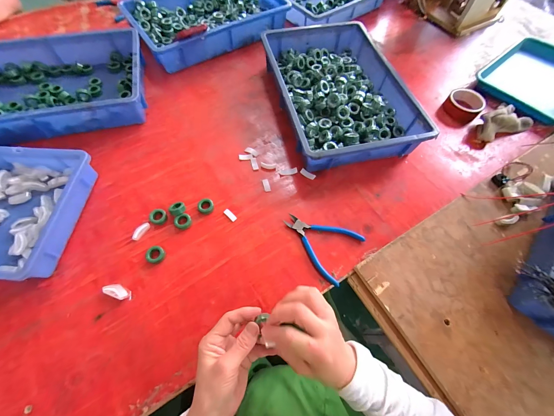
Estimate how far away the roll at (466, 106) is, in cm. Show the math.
Edges: (475, 91), (453, 120)
Actual span: about 9.5 cm
Apparent span = sqrt((475 - 453)^2 + (120 - 91)^2) = 36 px
Focal length: about 240 px
Distance from the camera = focal length * actual span / apparent span = 240 * 9.5 / 36 = 63.3 cm
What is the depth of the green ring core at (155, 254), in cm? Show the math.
Edges: (145, 254), (165, 254)
Actual span: about 3.7 cm
Apparent span = 165 - 145 = 20 px
Distance from the camera = focal length * actual span / apparent span = 240 * 3.7 / 20 = 44.4 cm
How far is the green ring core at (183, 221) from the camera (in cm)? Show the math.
Edges: (173, 221), (191, 221)
Actual span: about 3.5 cm
Apparent span = 191 - 173 = 18 px
Distance from the camera = focal length * actual span / apparent span = 240 * 3.5 / 18 = 46.7 cm
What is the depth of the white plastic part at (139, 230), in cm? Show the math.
Edges: (148, 222), (132, 239)
Actual span: about 4.5 cm
Apparent span = sqrt((148 - 132)^2 + (239 - 222)^2) = 23 px
Distance from the camera = focal length * actual span / apparent span = 240 * 4.5 / 23 = 47.0 cm
